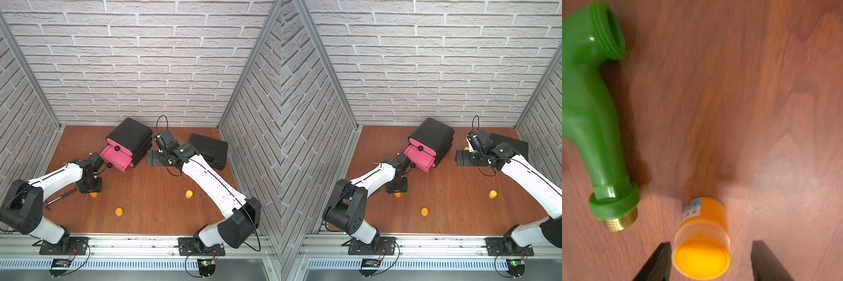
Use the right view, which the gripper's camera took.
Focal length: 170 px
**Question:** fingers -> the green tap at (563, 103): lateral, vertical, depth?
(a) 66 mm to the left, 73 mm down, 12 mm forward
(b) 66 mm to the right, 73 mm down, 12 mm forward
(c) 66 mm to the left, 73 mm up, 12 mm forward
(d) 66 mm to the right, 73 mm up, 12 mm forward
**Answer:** (c) 66 mm to the left, 73 mm up, 12 mm forward

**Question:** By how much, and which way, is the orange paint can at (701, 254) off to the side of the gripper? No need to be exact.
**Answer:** 6 mm to the left

